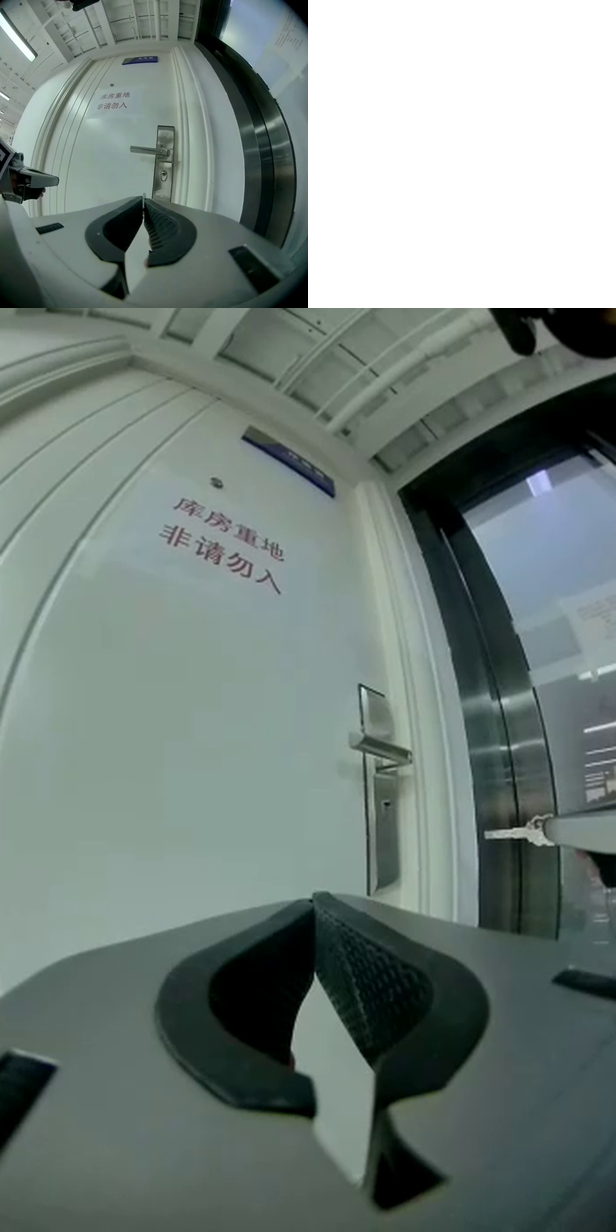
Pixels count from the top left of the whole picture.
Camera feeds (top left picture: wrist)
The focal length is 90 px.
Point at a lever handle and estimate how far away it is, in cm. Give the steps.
Location: (148, 150)
Edges: (130, 149), (170, 153)
Size in the image = √((170 − 130)² + (153 − 149)²) = 40 px
Physical size ≈ 13.3 cm
Depth = focal length × physical size / size in the image = 90 × 13.3 / 40 = 29.9 cm
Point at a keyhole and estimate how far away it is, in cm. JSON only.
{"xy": [164, 174], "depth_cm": 32.9}
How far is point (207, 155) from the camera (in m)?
0.282
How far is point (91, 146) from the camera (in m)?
0.395
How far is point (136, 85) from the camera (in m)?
0.470
